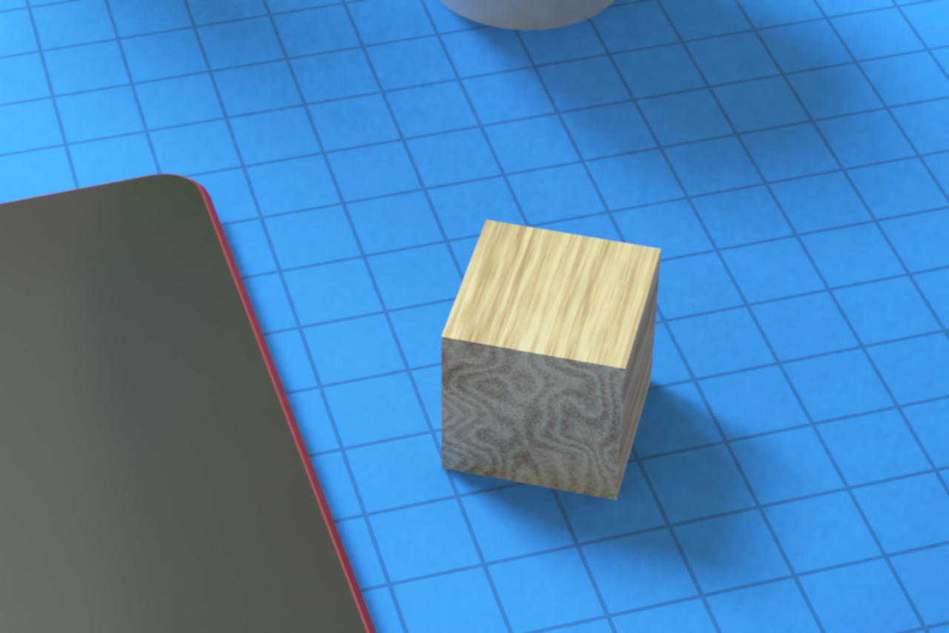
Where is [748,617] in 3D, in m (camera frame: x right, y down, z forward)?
(0.050, 0.055, 0.459)

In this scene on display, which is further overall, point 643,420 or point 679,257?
point 679,257

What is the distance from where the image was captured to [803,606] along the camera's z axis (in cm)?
46.1

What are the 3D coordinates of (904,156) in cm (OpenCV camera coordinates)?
(9.7, -3.6, 56.0)

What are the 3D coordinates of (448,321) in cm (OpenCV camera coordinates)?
(-0.5, 0.1, 46.6)

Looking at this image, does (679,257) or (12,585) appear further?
(679,257)

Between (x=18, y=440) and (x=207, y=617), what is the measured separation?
2.35 inches

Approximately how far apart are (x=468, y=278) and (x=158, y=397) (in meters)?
0.066

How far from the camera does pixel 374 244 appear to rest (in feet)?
1.758

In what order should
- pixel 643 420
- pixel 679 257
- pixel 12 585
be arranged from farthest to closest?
pixel 679 257
pixel 643 420
pixel 12 585

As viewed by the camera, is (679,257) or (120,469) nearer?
(120,469)

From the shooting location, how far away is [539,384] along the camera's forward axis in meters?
0.465

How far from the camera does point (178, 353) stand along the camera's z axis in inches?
19.61

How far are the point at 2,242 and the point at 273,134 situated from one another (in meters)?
0.072

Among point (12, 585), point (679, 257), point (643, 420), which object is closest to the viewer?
point (12, 585)

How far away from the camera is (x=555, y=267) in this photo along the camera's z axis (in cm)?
47.8

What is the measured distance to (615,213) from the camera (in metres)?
0.545

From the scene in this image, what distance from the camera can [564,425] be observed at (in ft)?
1.544

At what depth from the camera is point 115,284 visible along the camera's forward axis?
513mm

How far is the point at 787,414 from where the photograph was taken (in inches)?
19.63

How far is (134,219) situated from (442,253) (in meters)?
0.066

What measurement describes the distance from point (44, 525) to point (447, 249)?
116 millimetres
